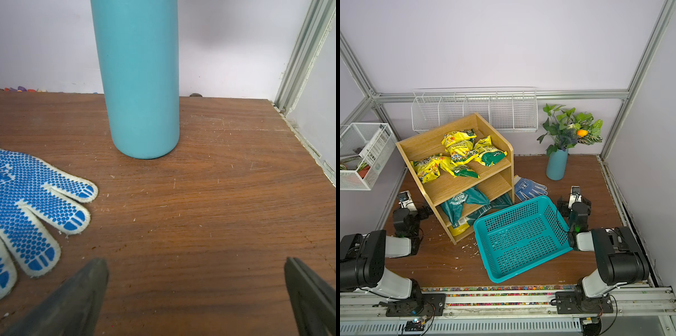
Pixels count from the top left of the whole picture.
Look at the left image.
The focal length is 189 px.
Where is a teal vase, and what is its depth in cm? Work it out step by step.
Position in the image: (141, 87)
Opposite edges: (101, 79), (178, 78)
Span in the image = √((178 − 101)² + (79 − 78)²) = 77 px
Real span ≈ 8.9 cm
Distance from the camera = focal length × real span ÷ span in the image = 189 × 8.9 ÷ 77 = 21.8 cm
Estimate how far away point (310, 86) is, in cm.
42.6
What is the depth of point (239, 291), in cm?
16.6
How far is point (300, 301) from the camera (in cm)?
8.9
